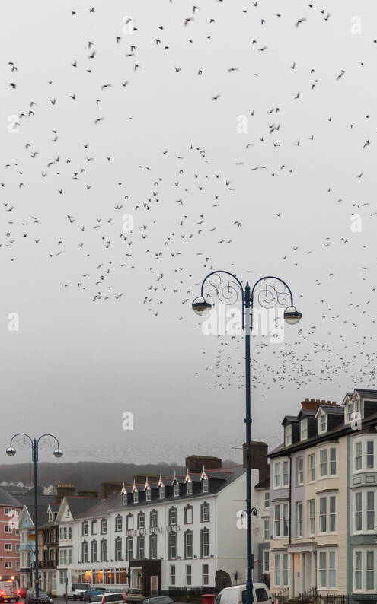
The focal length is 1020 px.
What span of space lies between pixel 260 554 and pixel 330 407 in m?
19.9

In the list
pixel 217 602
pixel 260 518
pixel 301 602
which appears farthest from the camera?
pixel 260 518

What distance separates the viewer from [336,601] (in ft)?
179

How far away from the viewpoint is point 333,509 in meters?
57.7

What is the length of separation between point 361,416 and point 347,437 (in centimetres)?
156

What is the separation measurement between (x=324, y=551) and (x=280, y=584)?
24.2 ft

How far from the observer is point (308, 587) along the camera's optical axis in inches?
2361

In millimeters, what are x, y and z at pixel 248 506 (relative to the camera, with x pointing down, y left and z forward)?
(6944, -2036, 34201)

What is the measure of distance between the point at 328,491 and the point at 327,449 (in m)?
2.43

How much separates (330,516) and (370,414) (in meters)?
6.57

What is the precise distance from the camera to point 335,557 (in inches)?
2244

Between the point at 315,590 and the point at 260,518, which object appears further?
the point at 260,518

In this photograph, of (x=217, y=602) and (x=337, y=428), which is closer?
(x=217, y=602)

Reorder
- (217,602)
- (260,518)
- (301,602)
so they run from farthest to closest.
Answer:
(260,518), (301,602), (217,602)

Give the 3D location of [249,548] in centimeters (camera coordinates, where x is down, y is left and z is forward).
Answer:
(827, -204, 3372)

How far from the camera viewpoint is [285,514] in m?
65.3

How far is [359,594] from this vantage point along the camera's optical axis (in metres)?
53.5

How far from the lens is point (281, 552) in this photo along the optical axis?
65.0 m

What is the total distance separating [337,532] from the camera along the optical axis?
187 ft

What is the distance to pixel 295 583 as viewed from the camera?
62.1m

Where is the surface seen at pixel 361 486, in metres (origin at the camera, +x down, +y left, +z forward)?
(10.05, -9.40, 54.57)

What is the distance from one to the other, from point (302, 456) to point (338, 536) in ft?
23.2
